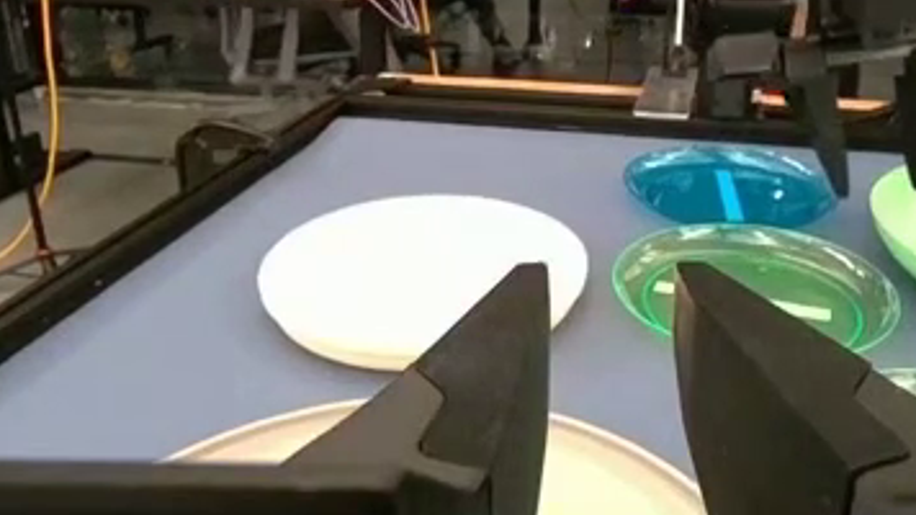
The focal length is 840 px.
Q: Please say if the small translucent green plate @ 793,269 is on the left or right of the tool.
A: right
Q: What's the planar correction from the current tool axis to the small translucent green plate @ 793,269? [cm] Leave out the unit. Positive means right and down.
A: [14.8, 18.4]
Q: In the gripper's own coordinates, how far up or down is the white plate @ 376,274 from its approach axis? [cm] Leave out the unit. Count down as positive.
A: 18.2
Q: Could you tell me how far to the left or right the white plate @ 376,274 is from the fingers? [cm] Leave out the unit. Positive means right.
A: -10.2
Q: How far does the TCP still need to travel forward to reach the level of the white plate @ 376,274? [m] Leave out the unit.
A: 0.343
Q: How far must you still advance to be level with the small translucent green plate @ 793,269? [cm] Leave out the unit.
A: 35.2
